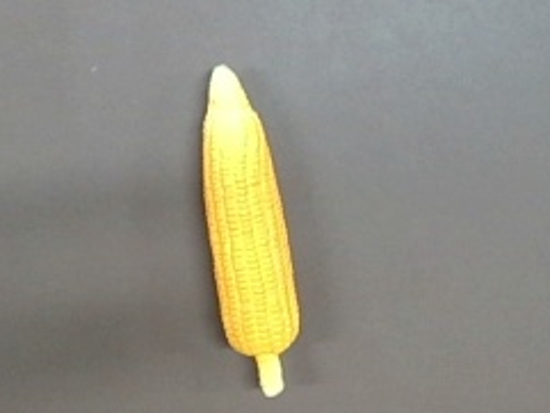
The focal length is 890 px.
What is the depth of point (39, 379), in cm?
59.6
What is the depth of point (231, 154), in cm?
54.0
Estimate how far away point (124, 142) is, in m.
0.58
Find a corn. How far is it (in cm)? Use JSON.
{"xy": [243, 211], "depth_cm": 54.2}
